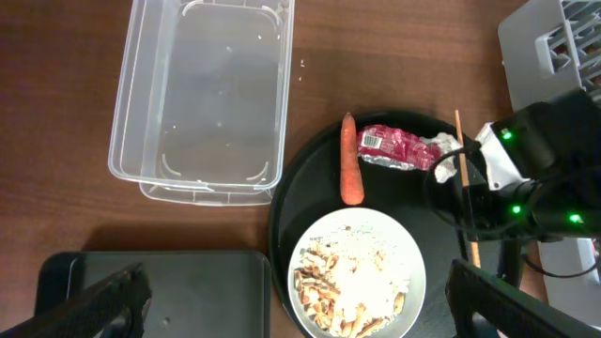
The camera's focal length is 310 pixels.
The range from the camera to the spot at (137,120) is 37cm.
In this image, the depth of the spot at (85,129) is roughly 43cm.
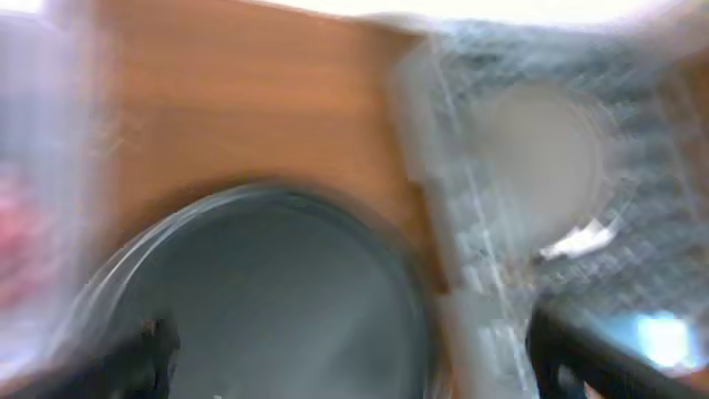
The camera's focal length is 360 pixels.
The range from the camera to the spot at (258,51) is 43cm.
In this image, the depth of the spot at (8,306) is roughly 29cm.
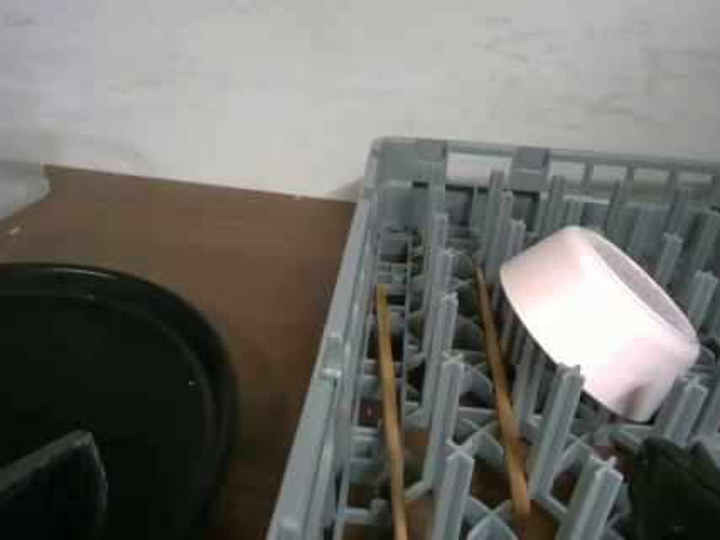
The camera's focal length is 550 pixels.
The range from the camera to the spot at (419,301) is 44cm.
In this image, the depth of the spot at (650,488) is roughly 9cm.
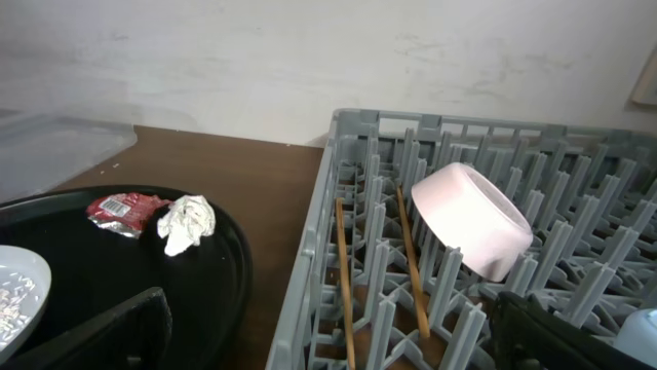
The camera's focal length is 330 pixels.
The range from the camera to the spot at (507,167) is 51cm.
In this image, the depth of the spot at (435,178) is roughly 32cm.
